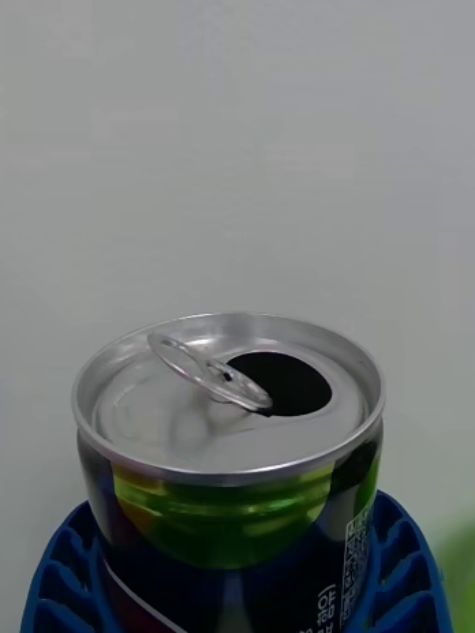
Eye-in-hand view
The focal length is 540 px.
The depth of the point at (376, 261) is 9.1 in.
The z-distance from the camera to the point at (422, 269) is 9.6 in.
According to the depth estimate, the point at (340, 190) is 8.4 in from the camera.
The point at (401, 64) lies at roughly 8.0 in from the camera.
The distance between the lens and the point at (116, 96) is 6.6 in.
